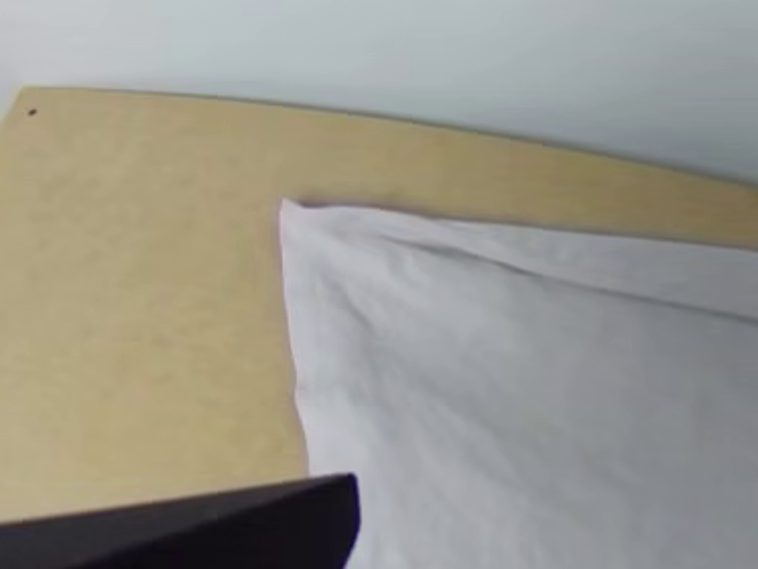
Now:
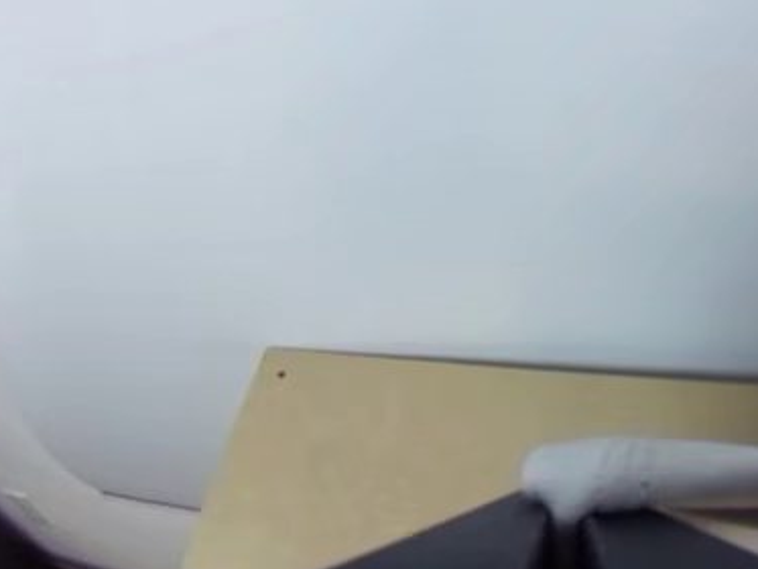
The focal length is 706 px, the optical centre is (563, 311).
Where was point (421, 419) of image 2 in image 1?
[165, 154]
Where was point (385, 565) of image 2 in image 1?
on the gripper
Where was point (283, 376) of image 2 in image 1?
[34, 114]
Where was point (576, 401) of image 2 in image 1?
[328, 142]
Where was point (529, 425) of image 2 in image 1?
[275, 163]
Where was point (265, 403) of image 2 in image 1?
[14, 143]
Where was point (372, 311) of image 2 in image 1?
[131, 43]
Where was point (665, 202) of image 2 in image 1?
out of view
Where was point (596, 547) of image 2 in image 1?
on the gripper
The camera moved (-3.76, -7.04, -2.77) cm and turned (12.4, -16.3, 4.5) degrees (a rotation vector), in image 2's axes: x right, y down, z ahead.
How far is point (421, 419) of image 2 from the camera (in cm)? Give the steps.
In image 1: (165, 154)
Lens distortion: too large to triangulate
Estimated depth ≈ 50.1 cm
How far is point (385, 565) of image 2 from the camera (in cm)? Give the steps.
In image 1: it moves with the camera, so can't triangulate
Estimated depth ≈ 6.3 cm
